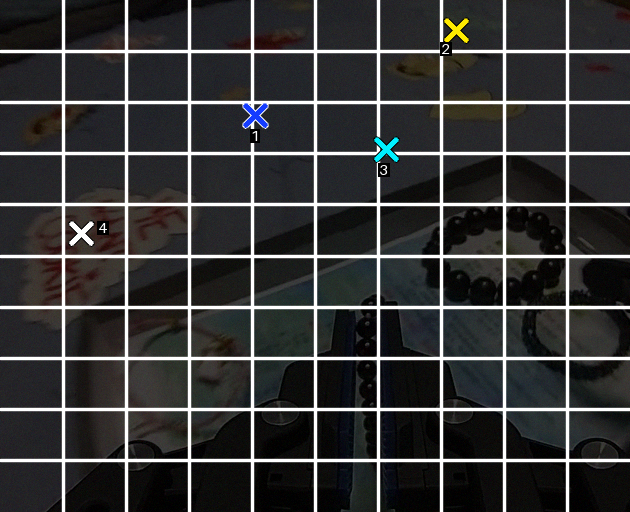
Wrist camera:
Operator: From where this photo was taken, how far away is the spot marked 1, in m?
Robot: Looks like 0.472 meters.
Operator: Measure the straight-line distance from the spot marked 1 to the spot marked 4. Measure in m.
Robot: That's roughly 0.223 meters.
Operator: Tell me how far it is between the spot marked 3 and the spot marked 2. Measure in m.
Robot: That's roughly 0.388 meters.
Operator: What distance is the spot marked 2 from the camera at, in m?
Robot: 0.634 meters.
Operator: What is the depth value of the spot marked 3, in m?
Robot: Roughly 0.383 meters from the viewpoint.
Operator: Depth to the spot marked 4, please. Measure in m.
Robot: I'd estimate 0.336 meters.
